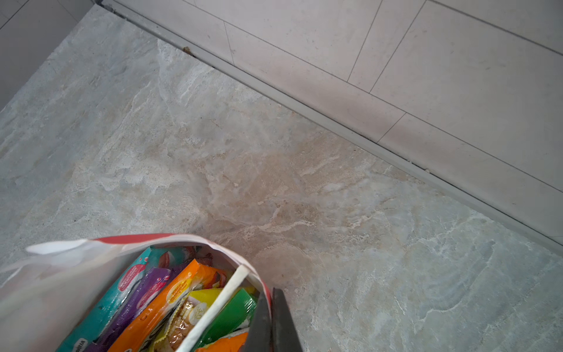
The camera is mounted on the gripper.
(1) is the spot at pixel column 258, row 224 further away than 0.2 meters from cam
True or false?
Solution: True.
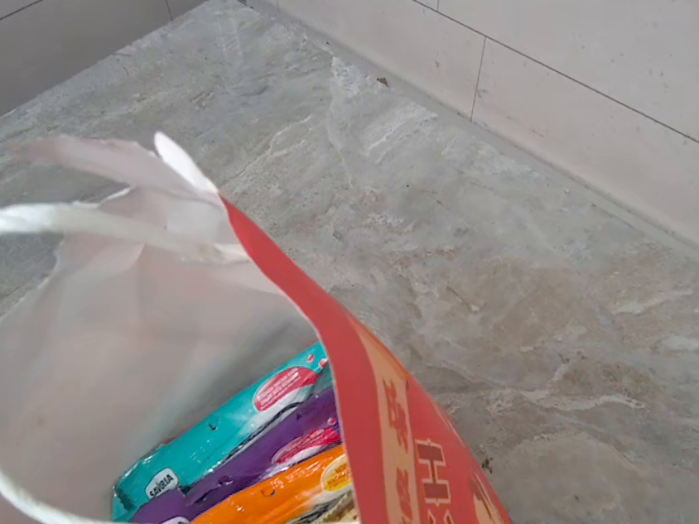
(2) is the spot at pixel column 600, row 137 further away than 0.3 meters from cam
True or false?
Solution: True.
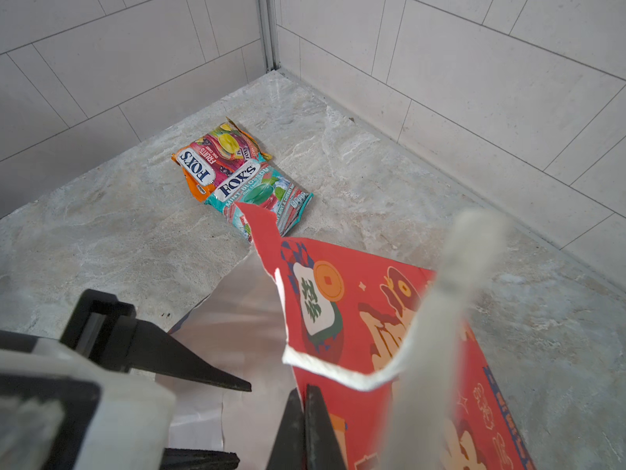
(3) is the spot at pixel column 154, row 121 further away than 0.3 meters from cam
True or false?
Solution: True.
